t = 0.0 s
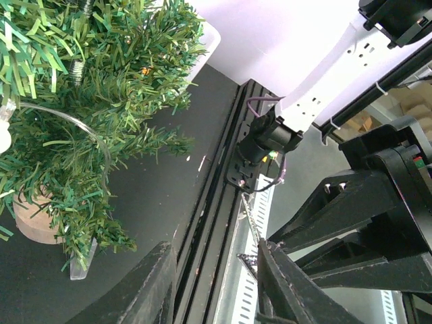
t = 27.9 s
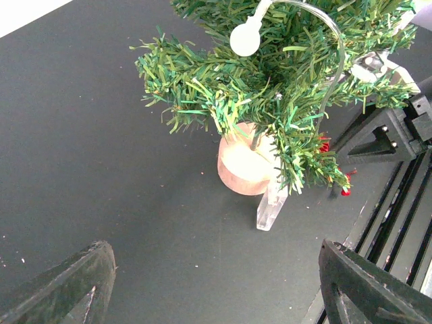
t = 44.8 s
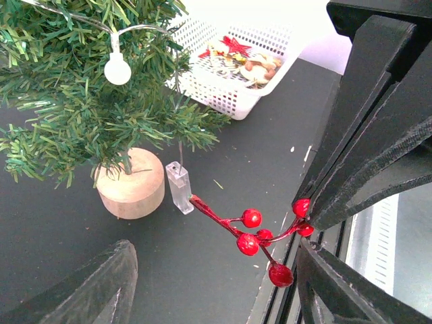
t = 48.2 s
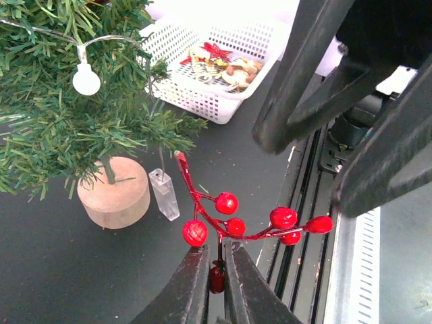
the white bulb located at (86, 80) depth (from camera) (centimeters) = 15.9
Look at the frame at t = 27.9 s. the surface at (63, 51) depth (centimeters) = 50.0
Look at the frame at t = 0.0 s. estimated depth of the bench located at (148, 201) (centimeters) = 44.0
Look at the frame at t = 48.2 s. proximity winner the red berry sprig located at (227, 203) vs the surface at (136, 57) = red berry sprig located at (227, 203)
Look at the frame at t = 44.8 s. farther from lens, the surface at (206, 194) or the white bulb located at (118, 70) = surface at (206, 194)
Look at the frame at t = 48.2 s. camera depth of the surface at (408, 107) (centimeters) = 6.3
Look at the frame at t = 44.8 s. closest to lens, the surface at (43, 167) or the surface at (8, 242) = surface at (43, 167)
